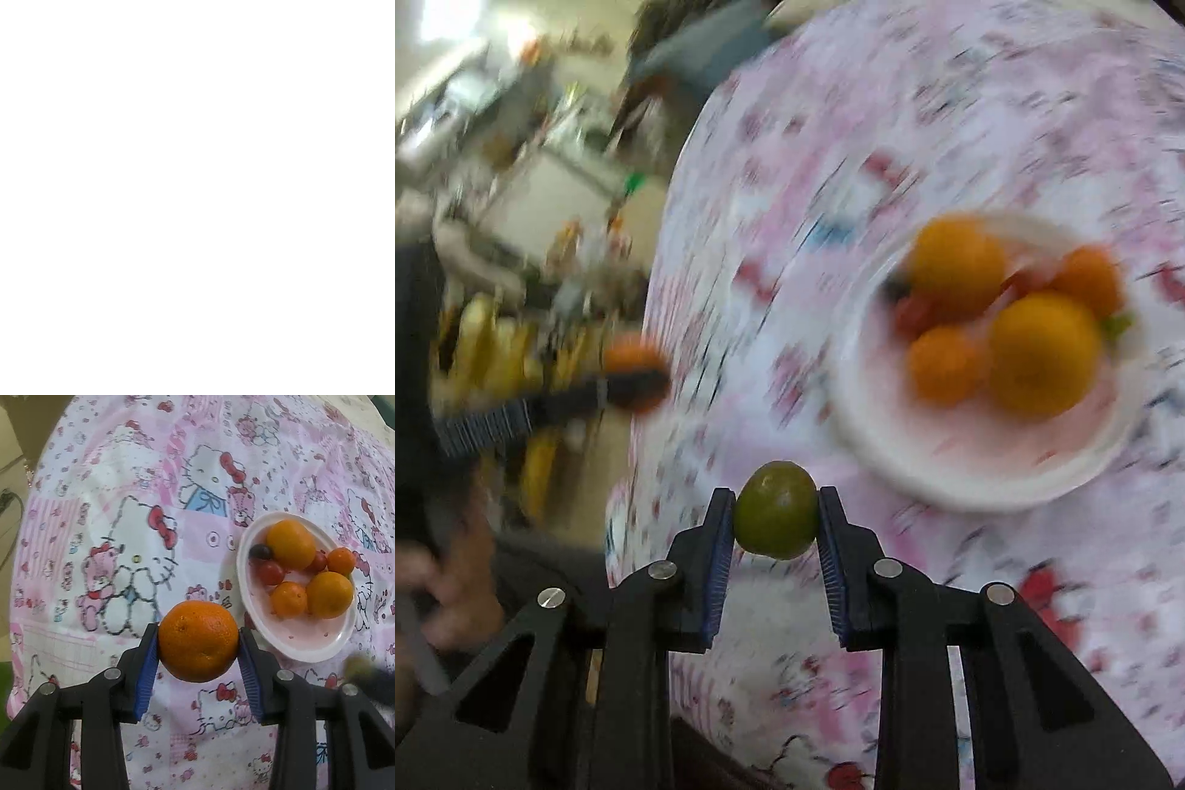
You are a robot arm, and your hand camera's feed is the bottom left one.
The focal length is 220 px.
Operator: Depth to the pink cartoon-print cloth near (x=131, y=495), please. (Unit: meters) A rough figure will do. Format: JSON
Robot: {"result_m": 0.21}
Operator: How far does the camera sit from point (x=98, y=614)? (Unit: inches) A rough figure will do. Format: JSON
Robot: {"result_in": 7}
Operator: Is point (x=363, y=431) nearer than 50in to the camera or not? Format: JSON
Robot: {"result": true}
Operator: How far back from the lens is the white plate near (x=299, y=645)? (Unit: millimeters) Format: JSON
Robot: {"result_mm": 240}
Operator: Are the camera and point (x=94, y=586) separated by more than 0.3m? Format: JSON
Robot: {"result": false}
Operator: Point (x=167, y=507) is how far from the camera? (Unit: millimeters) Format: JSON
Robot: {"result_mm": 235}
